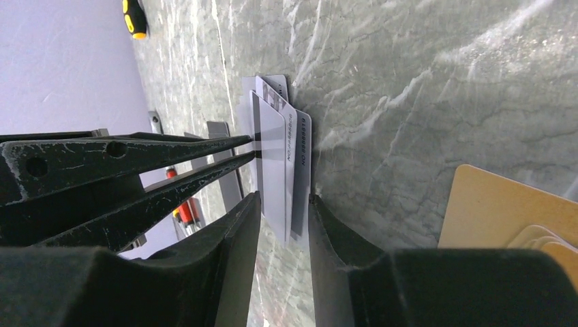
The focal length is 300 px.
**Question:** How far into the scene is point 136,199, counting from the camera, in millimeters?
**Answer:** 145 millimeters

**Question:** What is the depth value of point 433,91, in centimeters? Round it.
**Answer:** 9 centimeters

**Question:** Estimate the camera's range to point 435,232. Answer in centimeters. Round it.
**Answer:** 10 centimeters

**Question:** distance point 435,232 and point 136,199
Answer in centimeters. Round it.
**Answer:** 13 centimeters

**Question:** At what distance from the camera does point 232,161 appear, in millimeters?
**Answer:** 182 millimeters

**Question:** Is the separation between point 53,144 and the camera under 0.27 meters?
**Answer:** Yes

